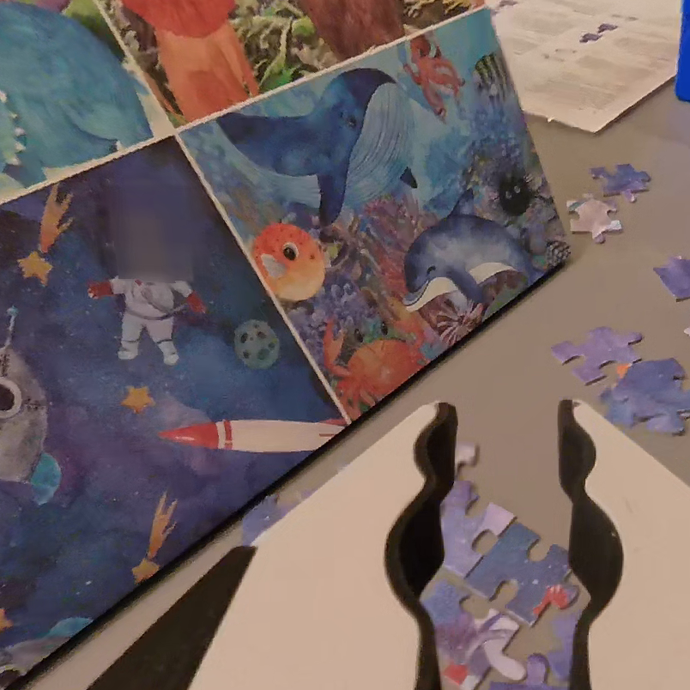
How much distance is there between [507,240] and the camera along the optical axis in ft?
1.046

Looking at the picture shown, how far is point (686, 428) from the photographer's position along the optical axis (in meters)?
0.248

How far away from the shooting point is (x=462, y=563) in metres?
0.219

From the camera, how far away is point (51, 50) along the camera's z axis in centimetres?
23.7

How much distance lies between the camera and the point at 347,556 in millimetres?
91

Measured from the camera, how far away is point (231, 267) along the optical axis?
0.844 feet
